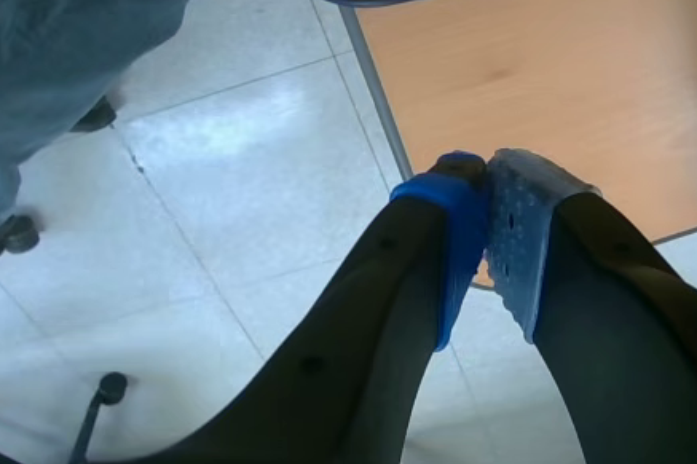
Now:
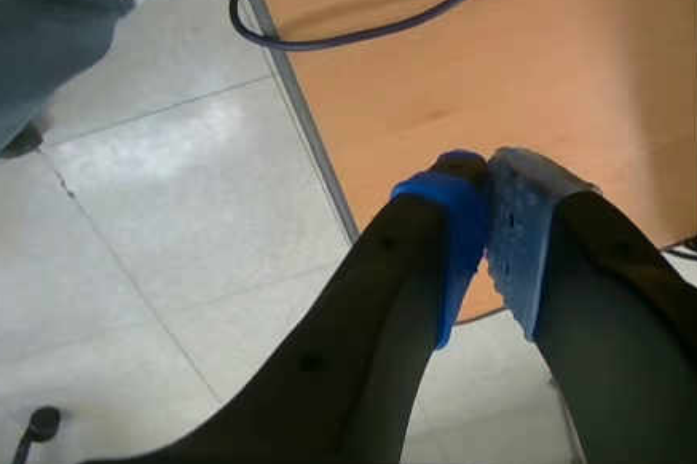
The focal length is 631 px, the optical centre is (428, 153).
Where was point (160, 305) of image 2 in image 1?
[221, 279]
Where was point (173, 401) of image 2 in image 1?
[230, 373]
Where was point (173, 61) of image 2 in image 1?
[238, 42]
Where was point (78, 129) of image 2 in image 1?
[150, 107]
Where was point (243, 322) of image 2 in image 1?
[299, 300]
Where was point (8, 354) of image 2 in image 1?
[81, 320]
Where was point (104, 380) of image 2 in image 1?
[167, 349]
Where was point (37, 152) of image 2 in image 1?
[111, 127]
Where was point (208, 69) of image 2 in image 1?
[271, 50]
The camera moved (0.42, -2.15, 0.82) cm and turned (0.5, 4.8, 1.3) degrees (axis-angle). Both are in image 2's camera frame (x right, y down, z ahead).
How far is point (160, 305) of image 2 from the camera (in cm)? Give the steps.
In image 1: (221, 279)
Lens distortion: small
With the camera's turn undone = (221, 279) rotated by (-0.5, -4.8, -1.3) degrees = (163, 294)
Parallax in y = 294 − 305 = -11 px
Pixels from centre = 294 − 153 = 141 px
Depth = (focal length × move down − pixels from centre × move ahead) / parallax = (631 × (-2.15) − 141 × 0.82) / (-11) = (-1356.65 − 115.62) / (-11) = -1472.27 / (-11) = 133.8 cm
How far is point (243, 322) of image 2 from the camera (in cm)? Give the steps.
In image 1: (299, 300)
Lens distortion: small
With the camera's turn undone = (299, 300) rotated by (-0.5, -4.8, -1.3) degrees = (246, 313)
Parallax in y = 313 − 322 = -9 px, too small to triangulate
Depth by eye ≈ 141.2 cm
